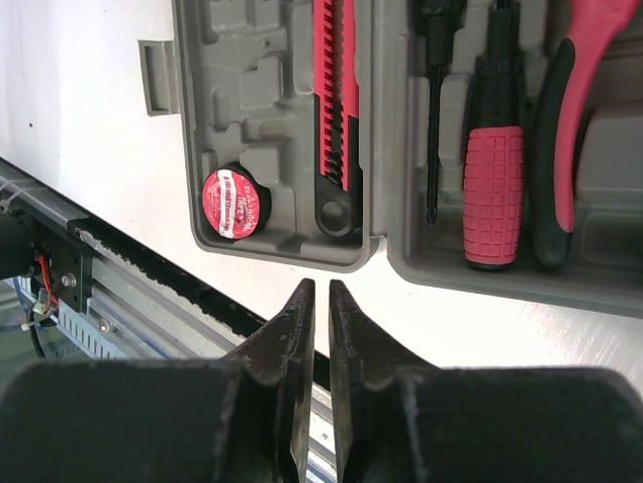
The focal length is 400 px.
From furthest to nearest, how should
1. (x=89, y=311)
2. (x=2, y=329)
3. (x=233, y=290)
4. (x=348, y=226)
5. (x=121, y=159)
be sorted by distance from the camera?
(x=2, y=329) → (x=89, y=311) → (x=121, y=159) → (x=233, y=290) → (x=348, y=226)

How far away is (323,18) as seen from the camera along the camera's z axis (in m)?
0.183

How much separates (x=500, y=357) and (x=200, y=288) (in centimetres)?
21.0

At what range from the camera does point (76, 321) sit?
392 mm

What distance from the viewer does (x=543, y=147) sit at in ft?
0.470

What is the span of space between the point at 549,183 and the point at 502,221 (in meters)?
0.021

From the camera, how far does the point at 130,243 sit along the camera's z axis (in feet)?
1.100

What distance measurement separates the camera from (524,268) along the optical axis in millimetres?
159

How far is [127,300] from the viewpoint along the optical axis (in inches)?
13.39

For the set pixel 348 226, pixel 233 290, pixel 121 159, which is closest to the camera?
pixel 348 226

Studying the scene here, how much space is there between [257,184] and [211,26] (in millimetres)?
89

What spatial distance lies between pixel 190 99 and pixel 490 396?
0.244 meters

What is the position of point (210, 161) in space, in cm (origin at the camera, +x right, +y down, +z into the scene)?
(-6.8, -4.9, 24.4)

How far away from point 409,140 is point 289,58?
0.083 meters

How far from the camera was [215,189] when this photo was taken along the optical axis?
0.236m

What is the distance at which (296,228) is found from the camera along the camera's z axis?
8.99 inches

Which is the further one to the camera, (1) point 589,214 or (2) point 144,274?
(2) point 144,274

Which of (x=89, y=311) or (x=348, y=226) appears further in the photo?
(x=89, y=311)

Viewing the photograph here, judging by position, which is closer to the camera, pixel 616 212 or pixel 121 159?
pixel 616 212

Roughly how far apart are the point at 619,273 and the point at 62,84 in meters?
0.407

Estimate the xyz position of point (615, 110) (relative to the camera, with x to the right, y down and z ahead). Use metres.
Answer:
(0.103, -0.046, 0.135)

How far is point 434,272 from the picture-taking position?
0.559 ft

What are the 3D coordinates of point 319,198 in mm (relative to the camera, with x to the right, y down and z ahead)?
(-1, -21, 199)
